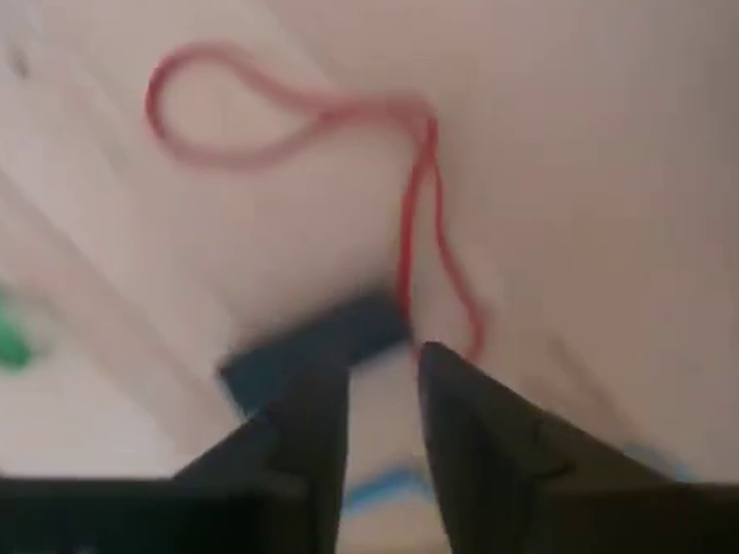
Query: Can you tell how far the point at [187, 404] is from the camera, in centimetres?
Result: 17.0 centimeters
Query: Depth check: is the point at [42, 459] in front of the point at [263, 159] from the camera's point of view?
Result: no
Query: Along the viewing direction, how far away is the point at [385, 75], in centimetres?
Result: 14.1 centimeters
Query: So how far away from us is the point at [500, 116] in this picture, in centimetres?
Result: 14.1 centimeters
